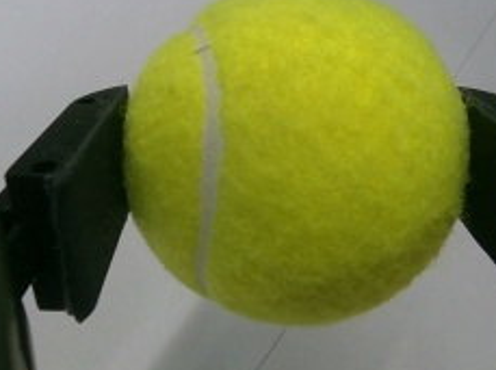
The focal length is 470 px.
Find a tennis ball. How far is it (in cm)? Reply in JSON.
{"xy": [295, 117], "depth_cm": 7.7}
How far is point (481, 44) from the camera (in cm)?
28.9
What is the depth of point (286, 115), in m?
0.08
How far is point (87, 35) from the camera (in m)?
0.24
